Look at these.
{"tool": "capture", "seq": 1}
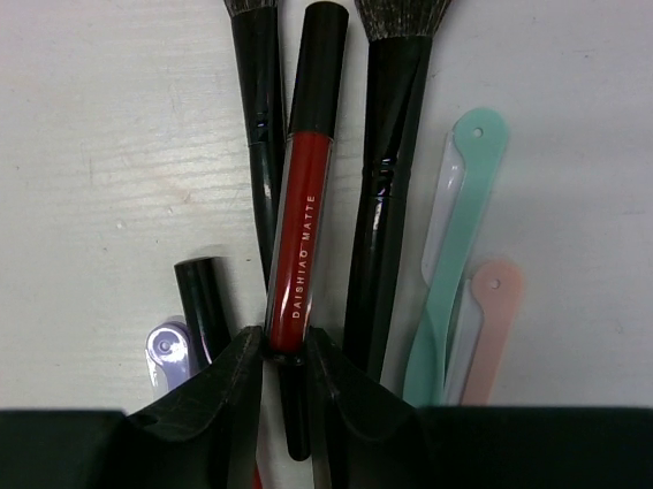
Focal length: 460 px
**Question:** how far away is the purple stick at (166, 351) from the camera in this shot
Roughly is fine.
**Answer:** Roughly 6 inches.

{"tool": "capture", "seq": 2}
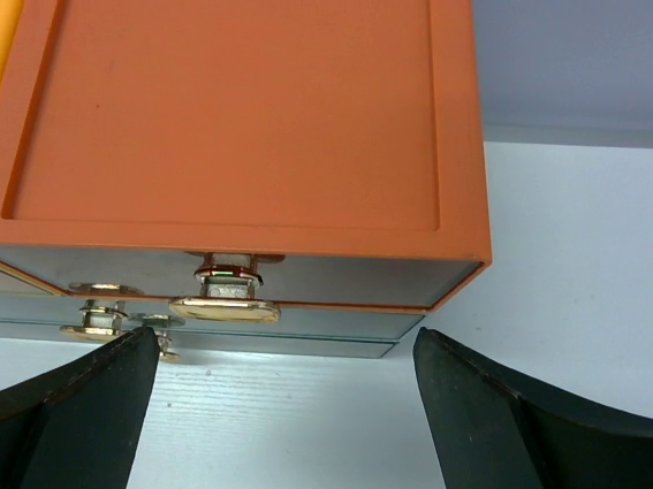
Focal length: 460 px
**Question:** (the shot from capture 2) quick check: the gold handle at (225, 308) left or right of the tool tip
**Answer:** Left.

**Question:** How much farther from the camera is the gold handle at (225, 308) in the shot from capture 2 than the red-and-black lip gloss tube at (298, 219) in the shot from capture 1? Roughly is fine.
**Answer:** 1 inch.

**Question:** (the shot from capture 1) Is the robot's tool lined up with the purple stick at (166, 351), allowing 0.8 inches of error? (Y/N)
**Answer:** N.

